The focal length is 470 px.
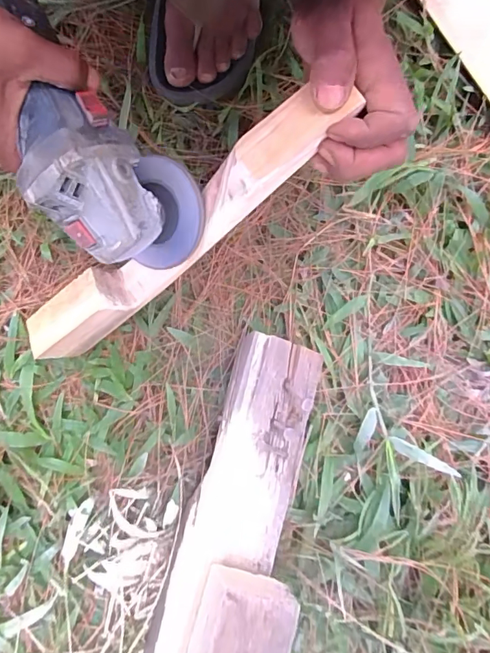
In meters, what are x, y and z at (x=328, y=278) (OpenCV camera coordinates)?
(0.074, -0.050, 0.431)

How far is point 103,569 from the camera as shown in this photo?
41.1cm

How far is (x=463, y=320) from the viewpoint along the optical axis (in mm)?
443

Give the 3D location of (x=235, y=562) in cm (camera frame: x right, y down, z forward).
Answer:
(-1.0, 15.5, 37.4)

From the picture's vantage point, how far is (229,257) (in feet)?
1.396

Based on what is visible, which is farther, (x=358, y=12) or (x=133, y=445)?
(x=133, y=445)

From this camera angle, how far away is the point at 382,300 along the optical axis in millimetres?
438

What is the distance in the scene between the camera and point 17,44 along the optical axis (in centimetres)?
23.6

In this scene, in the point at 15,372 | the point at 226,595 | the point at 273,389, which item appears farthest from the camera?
the point at 15,372

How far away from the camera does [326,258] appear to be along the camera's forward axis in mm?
433

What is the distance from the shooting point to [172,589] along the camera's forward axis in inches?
16.04

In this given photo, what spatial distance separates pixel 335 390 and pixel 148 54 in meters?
0.377

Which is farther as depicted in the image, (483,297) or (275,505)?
(483,297)

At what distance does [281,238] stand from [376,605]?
1.007ft

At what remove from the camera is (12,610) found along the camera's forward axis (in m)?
0.420

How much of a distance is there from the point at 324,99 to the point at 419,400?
0.282m

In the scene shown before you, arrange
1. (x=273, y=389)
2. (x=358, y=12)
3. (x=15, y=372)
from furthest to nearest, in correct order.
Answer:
1. (x=15, y=372)
2. (x=273, y=389)
3. (x=358, y=12)

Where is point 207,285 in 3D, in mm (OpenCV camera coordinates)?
(-36, -43, 424)

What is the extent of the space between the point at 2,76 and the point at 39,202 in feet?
0.265

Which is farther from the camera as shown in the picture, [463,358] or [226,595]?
[463,358]

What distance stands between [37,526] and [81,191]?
0.955ft

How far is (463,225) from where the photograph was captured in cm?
43.8

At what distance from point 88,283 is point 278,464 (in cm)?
19.7
